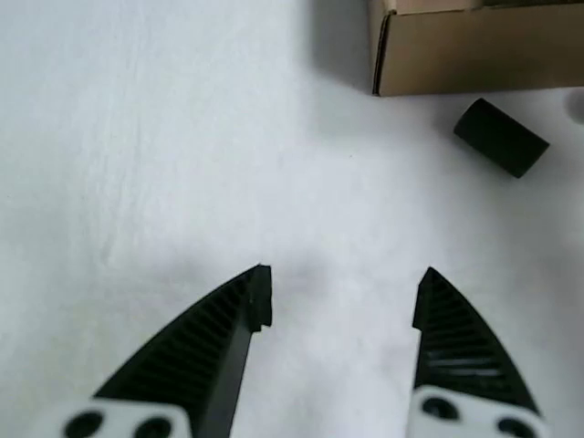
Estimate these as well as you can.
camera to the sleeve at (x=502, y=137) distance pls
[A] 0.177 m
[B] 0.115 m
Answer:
[A] 0.177 m
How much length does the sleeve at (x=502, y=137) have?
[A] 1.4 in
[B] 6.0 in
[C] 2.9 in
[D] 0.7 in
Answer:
[A] 1.4 in
